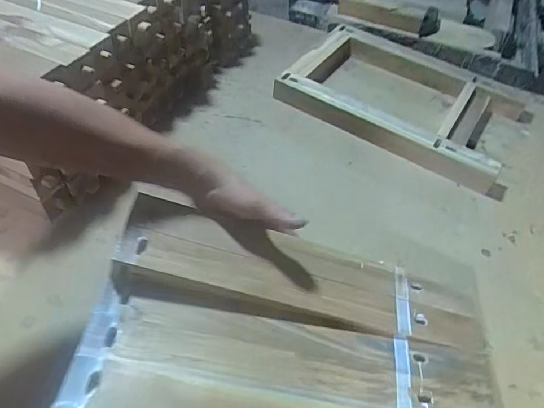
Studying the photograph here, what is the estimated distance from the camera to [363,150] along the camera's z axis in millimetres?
775

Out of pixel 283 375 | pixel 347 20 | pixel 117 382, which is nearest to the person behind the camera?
pixel 117 382

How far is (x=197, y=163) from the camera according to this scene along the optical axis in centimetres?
47.2

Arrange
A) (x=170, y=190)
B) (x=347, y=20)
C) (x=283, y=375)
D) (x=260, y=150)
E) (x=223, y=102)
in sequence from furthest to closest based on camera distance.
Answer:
(x=347, y=20) > (x=223, y=102) > (x=260, y=150) > (x=170, y=190) > (x=283, y=375)

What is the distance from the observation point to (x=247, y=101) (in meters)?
0.872

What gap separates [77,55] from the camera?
56.1 cm

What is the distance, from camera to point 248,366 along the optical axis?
43.6cm

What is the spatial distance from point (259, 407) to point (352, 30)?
0.796m

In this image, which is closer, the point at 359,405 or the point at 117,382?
the point at 117,382

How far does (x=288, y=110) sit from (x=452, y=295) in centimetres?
46.7

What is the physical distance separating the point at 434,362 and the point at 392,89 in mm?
572

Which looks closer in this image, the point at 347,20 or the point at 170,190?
the point at 170,190

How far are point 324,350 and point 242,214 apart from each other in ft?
0.581

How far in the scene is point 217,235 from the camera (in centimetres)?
48.8

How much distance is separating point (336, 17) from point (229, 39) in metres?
0.267

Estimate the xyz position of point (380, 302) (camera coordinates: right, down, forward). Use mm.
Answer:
(129, 118, 507)

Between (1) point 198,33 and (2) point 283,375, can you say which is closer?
(2) point 283,375

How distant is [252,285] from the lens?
1.544ft

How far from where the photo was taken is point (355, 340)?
0.479m

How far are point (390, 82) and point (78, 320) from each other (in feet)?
2.398

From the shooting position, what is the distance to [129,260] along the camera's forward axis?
0.441 meters

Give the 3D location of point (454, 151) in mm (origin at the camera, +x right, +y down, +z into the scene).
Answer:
(315, -90, 731)

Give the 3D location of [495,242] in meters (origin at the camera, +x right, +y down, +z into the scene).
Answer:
(0.352, 0.061, 0.666)
